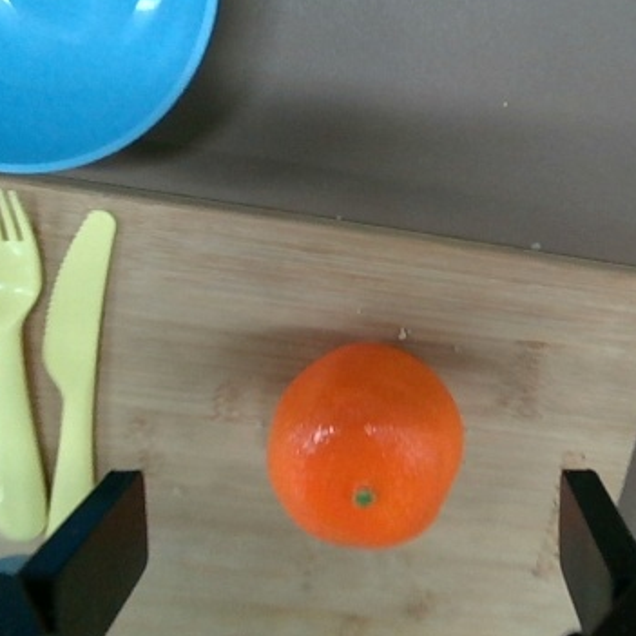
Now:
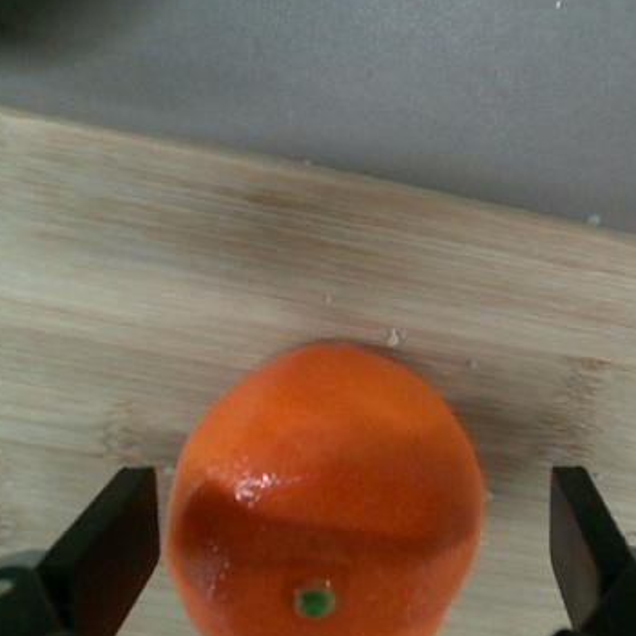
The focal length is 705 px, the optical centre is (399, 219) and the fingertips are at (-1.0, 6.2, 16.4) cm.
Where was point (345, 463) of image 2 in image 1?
[378, 419]
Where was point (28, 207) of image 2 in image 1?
[158, 261]
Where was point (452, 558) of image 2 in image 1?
[446, 472]
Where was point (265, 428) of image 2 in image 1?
[328, 400]
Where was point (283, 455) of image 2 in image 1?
[340, 416]
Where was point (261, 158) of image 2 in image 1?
[309, 220]
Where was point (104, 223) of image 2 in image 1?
[208, 269]
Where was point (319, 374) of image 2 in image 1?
[358, 364]
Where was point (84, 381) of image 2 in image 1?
[199, 370]
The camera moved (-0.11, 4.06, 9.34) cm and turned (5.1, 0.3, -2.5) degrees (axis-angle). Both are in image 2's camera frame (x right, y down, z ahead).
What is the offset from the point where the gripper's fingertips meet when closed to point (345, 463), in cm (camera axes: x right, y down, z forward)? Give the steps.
Match in image 1: (378, 419)
Lens distortion: small
With the camera's turn undone = (378, 419) rotated by (-5.1, -0.3, 2.5) degrees = (363, 488)
Shift in y = 488 - 463 = 25 px
Pixels from centre = 488 - 219 = 269 px
Depth = (focal length * move down - pixels from centre * move ahead) / shift = (705 * 4.06 - 269 * 9.34) / 25 = (2862.3 - 2512.46) / 25 = 349.84 / 25 = 14.0 cm
Right of the camera = (x - centre x) * depth / focal length = (345 - 399) * 14.0 / 705 = -1.1 cm
Down from the camera = (y - centre y) * depth / focal length = (463 - 219) * 14.0 / 705 = 4.8 cm
Offset = (right, down, depth) - fingertips = (-1.1, 4.8, 14.0) - (-1.0, 6.2, 16.4) = (-0.1, -1.4, -2.4) cm
Would closing now pinch that exact spot? maybe
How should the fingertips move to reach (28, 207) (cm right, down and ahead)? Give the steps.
Match in image 1: (158, 261)
Lens distortion: small
With the camera's turn undone = (158, 261) rotated by (-5.1, -0.3, 2.5) degrees = (149, 314)
Shift in x = 149 - 28 = 121 px
Pixels from centre = 149 - 399 = -250 px
Depth = (focal length * move right - pixels from centre * move ahead) / shift = (705 * (-0.11) - (-250) * 9.34) / 121 = (-77.55 - (-2335)) / 121 = 2257.45 / 121 = 18.7 cm
Right of the camera = (x - centre x) * depth / focal length = (28 - 399) * 18.7 / 705 = -9.8 cm
Down from the camera = (y - centre y) * depth / focal length = (207 - 219) * 18.7 / 705 = -0.3 cm
Offset = (right, down, depth) - fingertips = (-9.8, -0.3, 18.7) - (-1.0, 6.2, 16.4) = (-8.8, -6.5, 2.3) cm
Would closing now pinch that exact spot? no
